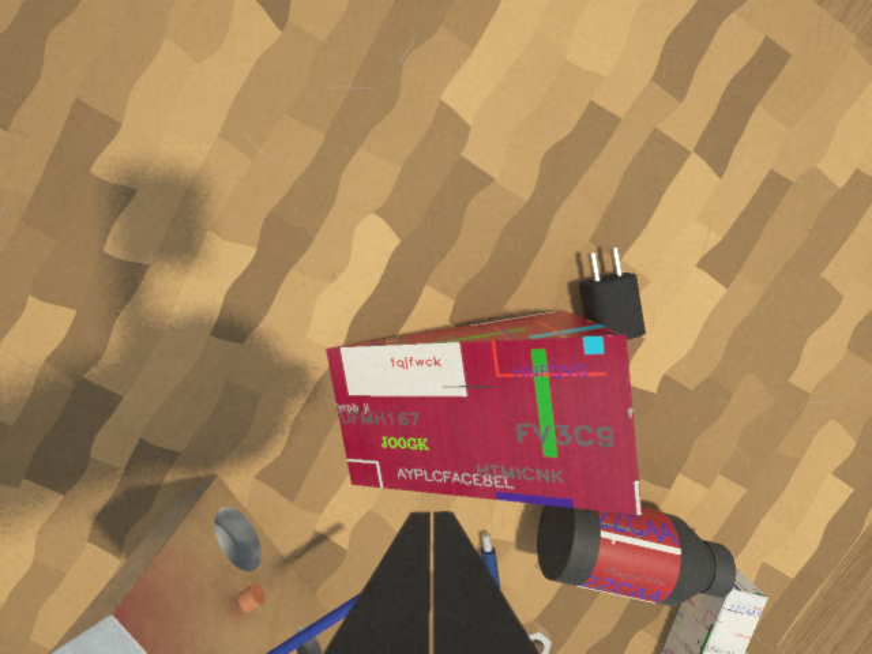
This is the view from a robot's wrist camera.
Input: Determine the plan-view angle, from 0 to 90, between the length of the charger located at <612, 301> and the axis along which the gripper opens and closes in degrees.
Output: 78
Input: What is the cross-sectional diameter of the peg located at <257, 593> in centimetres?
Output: 1
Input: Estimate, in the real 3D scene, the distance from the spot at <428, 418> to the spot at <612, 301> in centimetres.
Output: 12
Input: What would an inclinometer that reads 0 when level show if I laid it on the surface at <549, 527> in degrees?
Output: 90
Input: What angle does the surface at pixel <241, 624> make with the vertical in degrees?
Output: 0
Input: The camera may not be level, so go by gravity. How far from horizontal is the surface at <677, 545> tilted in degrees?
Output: 44
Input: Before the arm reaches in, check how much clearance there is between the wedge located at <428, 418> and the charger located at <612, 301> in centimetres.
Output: 1
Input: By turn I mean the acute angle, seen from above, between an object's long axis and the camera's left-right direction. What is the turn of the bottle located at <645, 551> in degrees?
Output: 16
